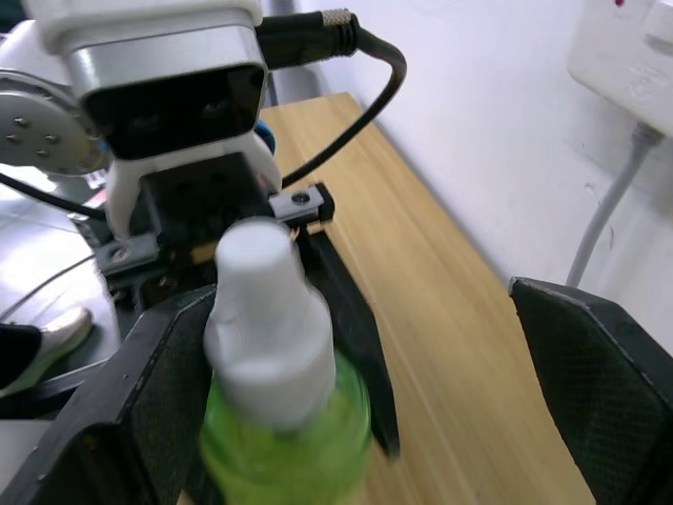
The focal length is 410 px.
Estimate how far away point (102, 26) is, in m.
0.08
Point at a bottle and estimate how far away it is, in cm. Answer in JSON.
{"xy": [284, 441], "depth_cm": 8.7}
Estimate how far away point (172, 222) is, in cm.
12.0
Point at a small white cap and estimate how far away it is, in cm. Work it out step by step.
Location: (267, 339)
Edge pixels: (205, 330), (329, 319)
Apparent span = sqrt((329 - 205)^2 + (330 - 319)^2) = 124 px
True span: about 2.4 cm
Depth = focal length * true span / apparent span = 410 * 2.4 / 124 = 7.9 cm
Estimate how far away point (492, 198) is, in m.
0.33
